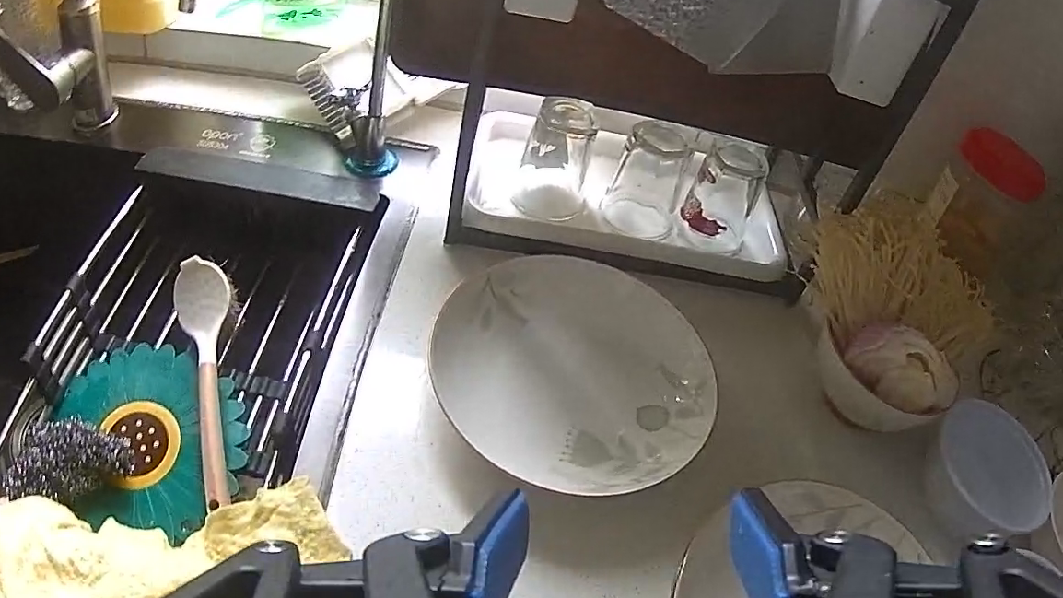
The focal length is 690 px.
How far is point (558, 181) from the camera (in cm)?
56.1
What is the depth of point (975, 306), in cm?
49.6
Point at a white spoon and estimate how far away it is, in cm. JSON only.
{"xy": [200, 291], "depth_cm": 46.0}
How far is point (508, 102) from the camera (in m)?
0.572
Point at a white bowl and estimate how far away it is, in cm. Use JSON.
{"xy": [845, 391], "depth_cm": 46.6}
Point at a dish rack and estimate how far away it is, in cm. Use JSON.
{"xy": [292, 282], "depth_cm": 51.7}
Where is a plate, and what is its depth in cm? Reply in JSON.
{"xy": [568, 374], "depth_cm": 46.2}
